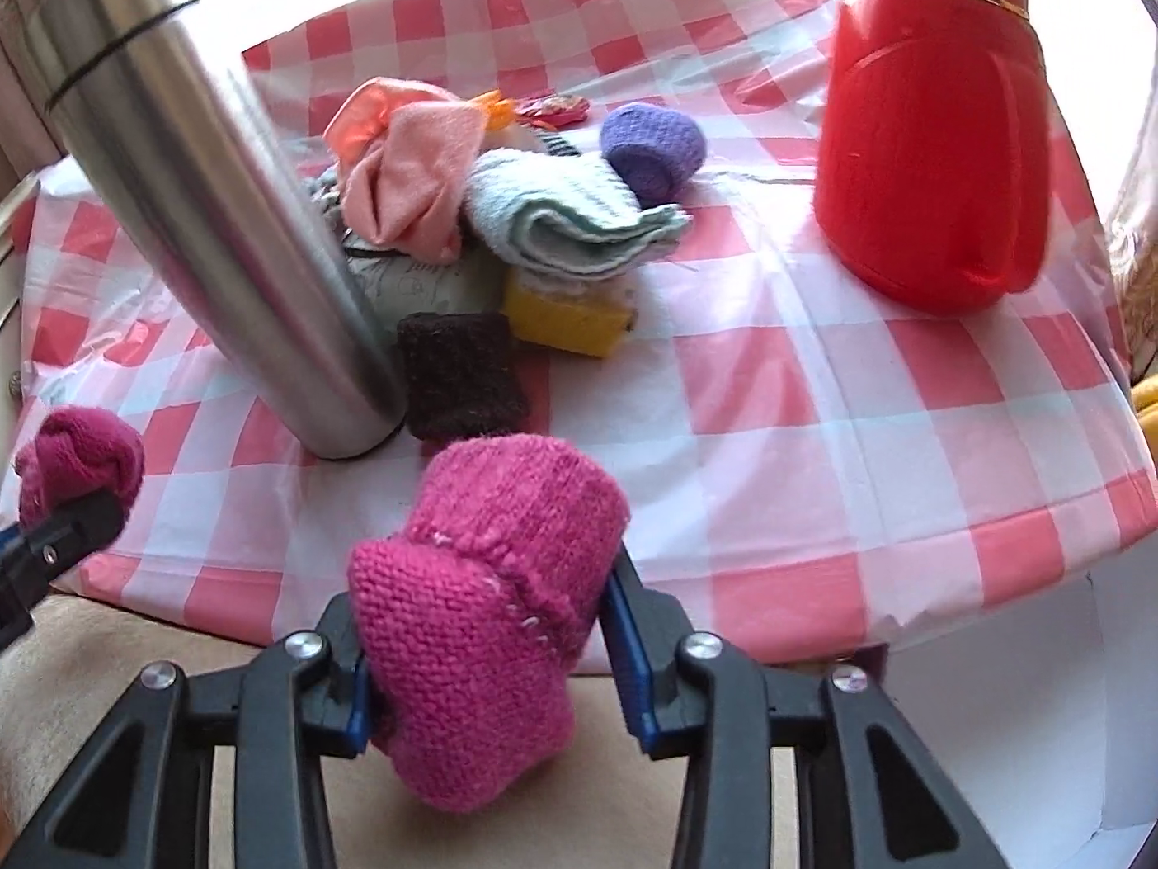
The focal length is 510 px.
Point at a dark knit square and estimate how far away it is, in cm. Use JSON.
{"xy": [462, 386], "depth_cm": 18.8}
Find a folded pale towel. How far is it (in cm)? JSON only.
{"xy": [565, 225], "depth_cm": 17.5}
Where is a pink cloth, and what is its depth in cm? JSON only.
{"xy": [408, 172], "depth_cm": 19.2}
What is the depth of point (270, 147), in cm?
13.6
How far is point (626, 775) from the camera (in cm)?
12.1
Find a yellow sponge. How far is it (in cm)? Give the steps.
Position in the image: (565, 316)
Edge pixels: (504, 305), (632, 323)
Size in pixels = sqrt((632 - 504)^2 + (323 - 305)^2) = 129 px
Physical size: about 5.4 cm
Distance = focal length * physical size / size in pixels = 510 * 5.4 / 129 = 21.3 cm
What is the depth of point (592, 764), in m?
0.126
